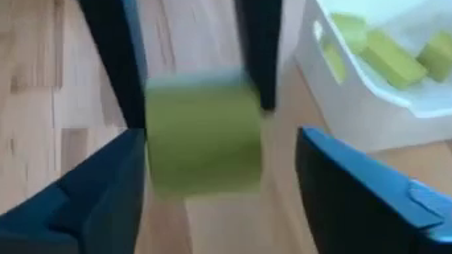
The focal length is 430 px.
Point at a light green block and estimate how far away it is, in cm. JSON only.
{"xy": [385, 56], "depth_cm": 39.0}
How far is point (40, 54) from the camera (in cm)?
39.1
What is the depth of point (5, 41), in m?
0.400
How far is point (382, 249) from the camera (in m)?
0.068
